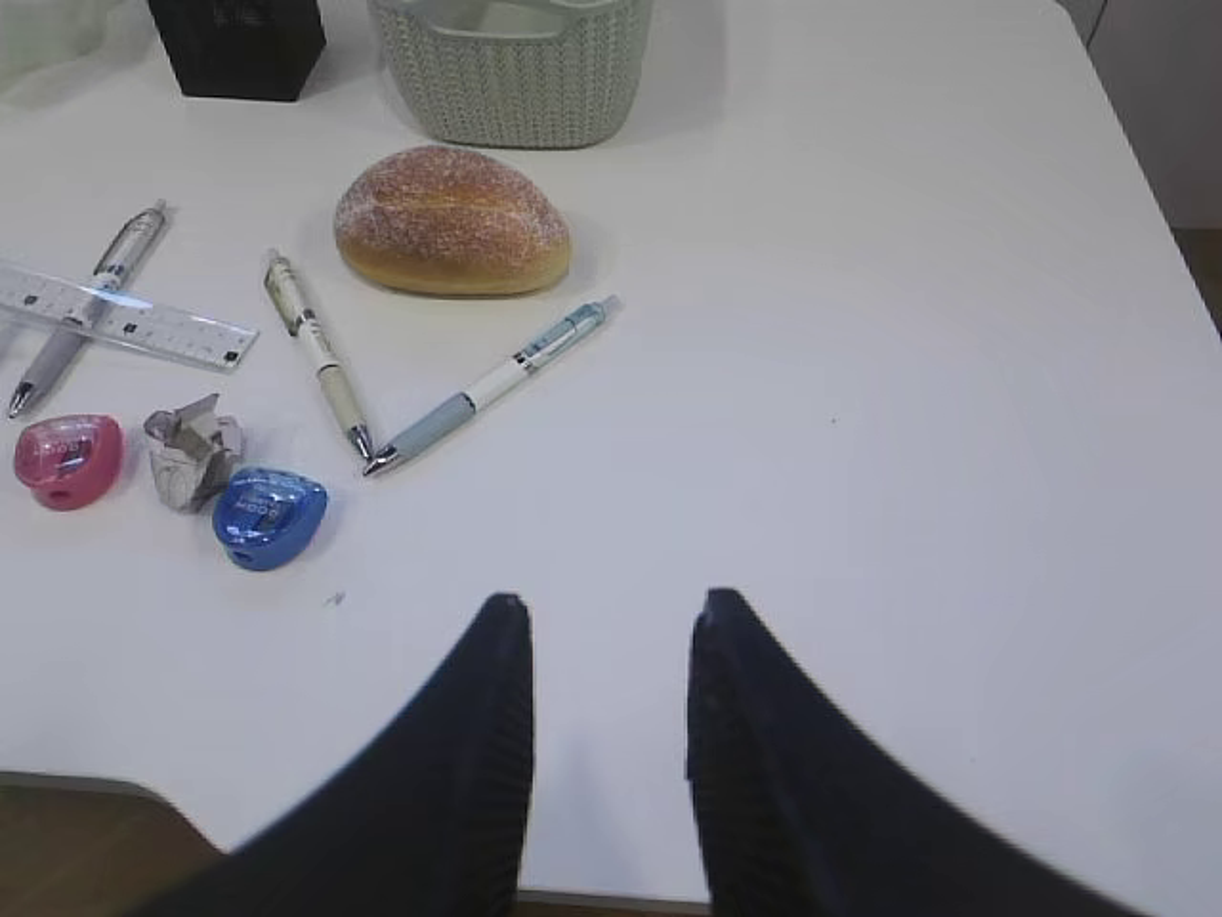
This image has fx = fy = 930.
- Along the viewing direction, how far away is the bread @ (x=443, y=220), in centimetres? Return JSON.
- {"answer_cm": 42.2}
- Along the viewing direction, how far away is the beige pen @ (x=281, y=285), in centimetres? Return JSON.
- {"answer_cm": 46.1}
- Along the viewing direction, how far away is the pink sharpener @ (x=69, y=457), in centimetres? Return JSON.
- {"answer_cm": 38.4}
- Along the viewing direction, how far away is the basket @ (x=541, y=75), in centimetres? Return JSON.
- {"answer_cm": 49.6}
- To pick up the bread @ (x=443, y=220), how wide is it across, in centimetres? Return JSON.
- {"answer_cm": 6.8}
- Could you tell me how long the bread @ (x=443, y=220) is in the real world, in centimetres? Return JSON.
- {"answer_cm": 10.8}
